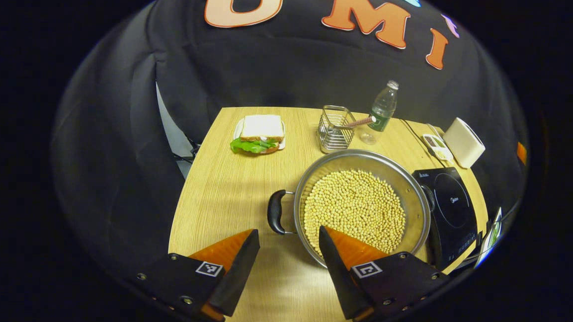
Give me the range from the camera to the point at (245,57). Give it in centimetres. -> 44 centimeters.
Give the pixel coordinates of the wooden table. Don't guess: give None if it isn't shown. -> (227,194)
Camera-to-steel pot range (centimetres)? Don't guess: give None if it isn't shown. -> 28 centimeters.
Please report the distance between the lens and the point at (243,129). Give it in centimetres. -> 37 centimeters.
